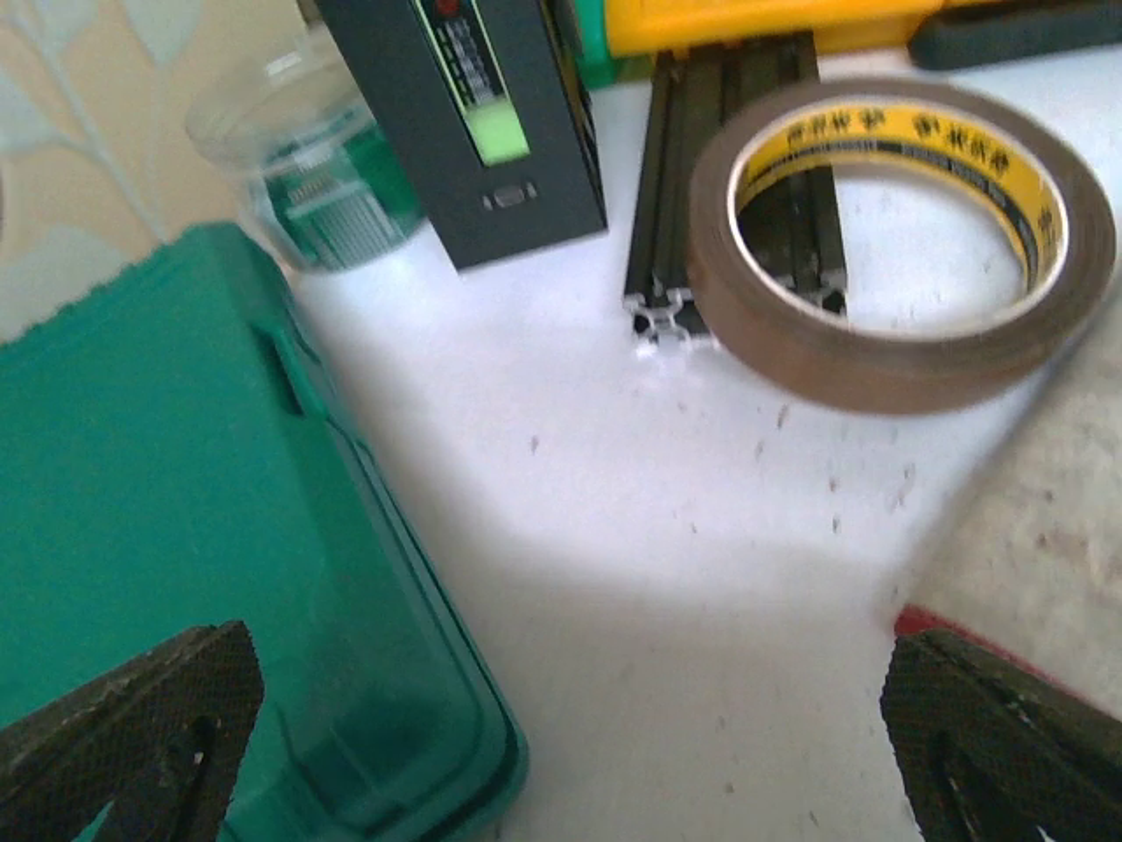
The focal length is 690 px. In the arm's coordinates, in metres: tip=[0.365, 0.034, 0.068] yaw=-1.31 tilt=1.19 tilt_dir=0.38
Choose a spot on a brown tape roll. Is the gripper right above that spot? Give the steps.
Brown tape roll: pixel (944, 132)
Going straight down, the gripper lands at: (657, 780)
Error right in the picture ≈ 0.098 m
Error up in the picture ≈ 0.143 m
Picture right, in the arm's axes = (cos(yaw), sin(yaw)) = (cos(-1.31), sin(-1.31)) = (0.258, -0.966)
Picture up, in the arm's axes = (-sin(yaw), cos(yaw)) = (0.966, 0.258)
Move = error right · picture right + error up · picture up = 0.098 · (0.258, -0.966) + 0.143 · (0.966, 0.258) = (0.163, -0.058) m
Target = tip + move = (0.365, 0.034) + (0.163, -0.058) = (0.528, -0.024) m
Length of the move = √(0.163² + (-0.058)²) = 0.173 m
Lined up (within 0.02 m)? 0.173 ≥ 0.02, so no
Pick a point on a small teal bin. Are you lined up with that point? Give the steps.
Small teal bin: pixel (193, 483)
Going straight down, the gripper lands at: (657, 780)
Error right in the picture ≈ -0.102 m
Error up in the picture ≈ 0.061 m
Picture right, in the arm's axes = (cos(yaw), sin(yaw)) = (cos(-1.31), sin(-1.31)) = (0.258, -0.966)
Picture up, in the arm's axes = (-sin(yaw), cos(yaw)) = (0.966, 0.258)
Move = error right · picture right + error up · picture up = -0.102 · (0.258, -0.966) + 0.061 · (0.966, 0.258) = (0.033, 0.114) m
Target = tip + move = (0.365, 0.034) + (0.033, 0.114) = (0.398, 0.148) m
Length of the move = √(0.033² + 0.114²) = 0.119 m
Lined up (within 0.02 m)? 0.119 ≥ 0.02, so no
